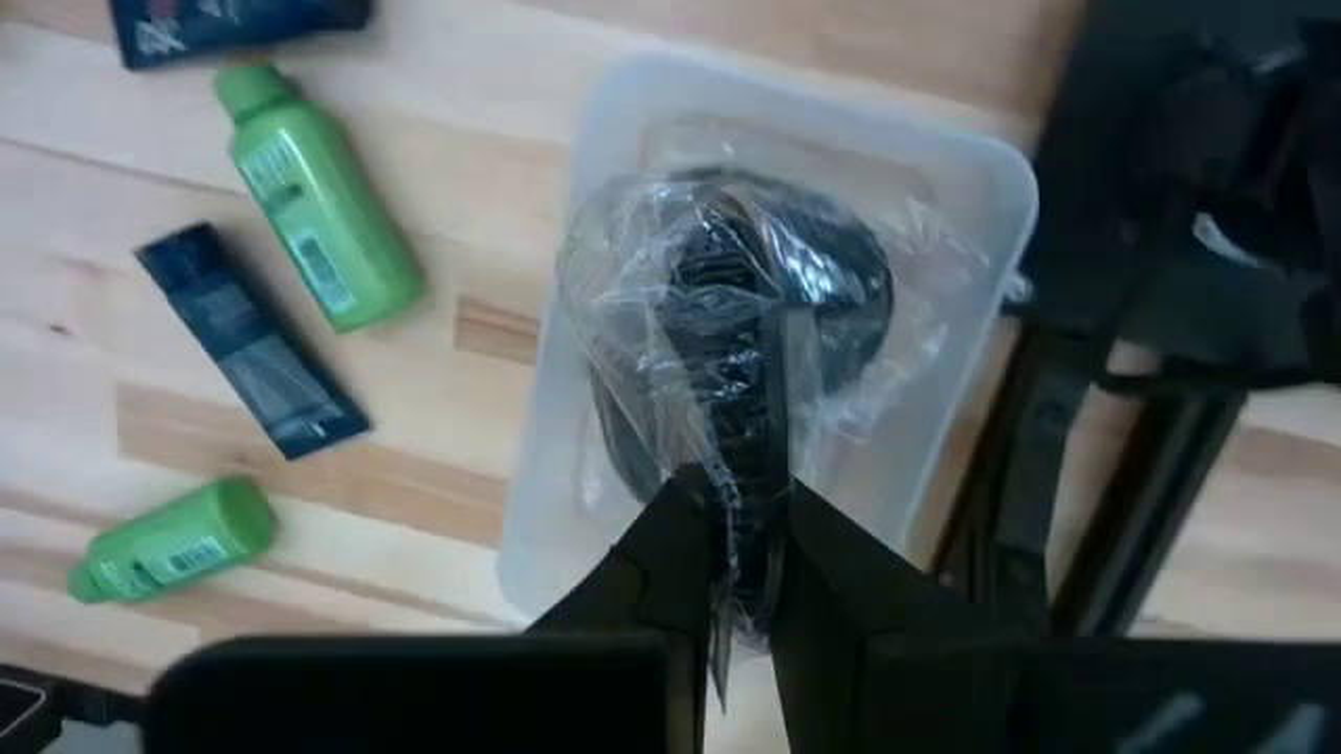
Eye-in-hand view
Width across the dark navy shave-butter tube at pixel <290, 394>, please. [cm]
3 centimeters.
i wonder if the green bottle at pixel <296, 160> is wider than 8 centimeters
Nope.
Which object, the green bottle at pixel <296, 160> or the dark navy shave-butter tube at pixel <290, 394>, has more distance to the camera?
The dark navy shave-butter tube.
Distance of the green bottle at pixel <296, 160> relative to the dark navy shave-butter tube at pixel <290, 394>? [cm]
10 centimeters.
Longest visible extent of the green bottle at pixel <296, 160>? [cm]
10 centimeters.
